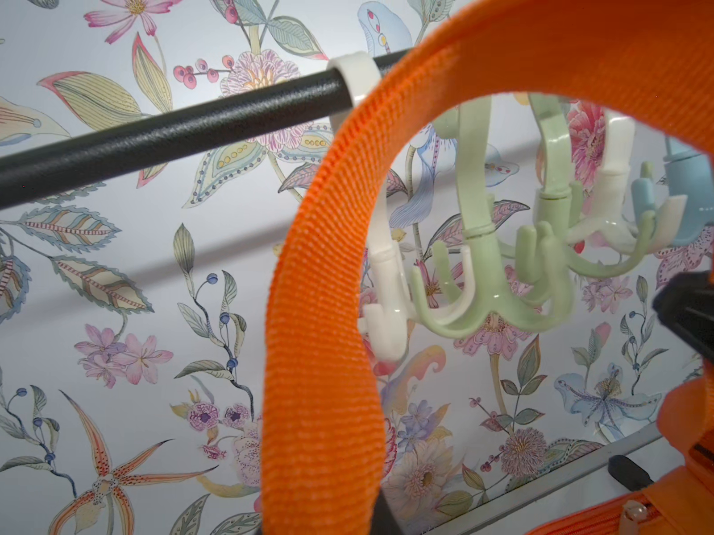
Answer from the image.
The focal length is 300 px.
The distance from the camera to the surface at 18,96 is 9.5 inches.
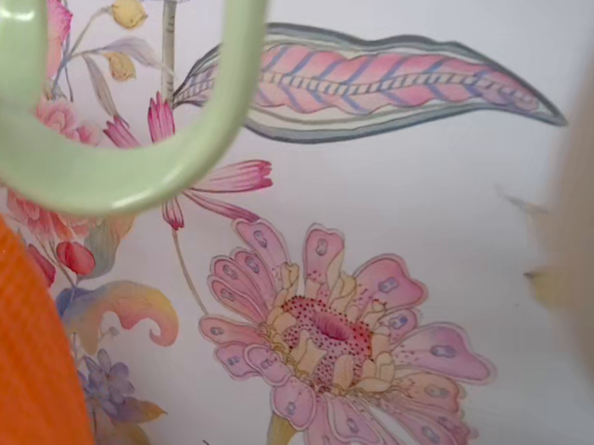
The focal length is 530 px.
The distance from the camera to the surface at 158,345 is 14.3 inches.
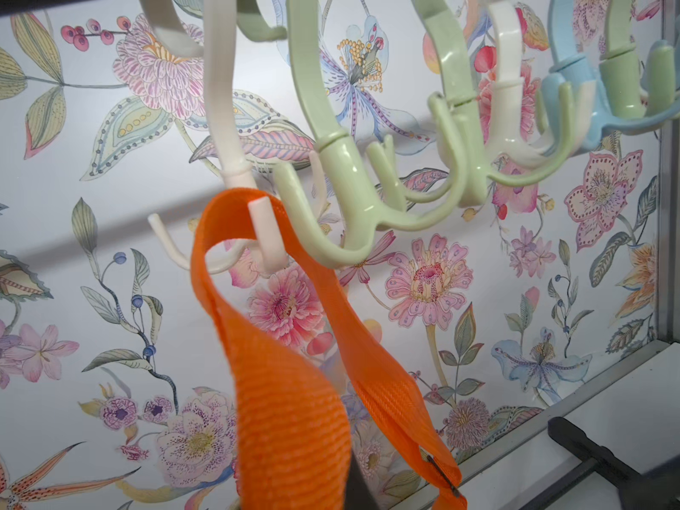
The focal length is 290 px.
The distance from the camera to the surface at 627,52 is 7.0 inches.
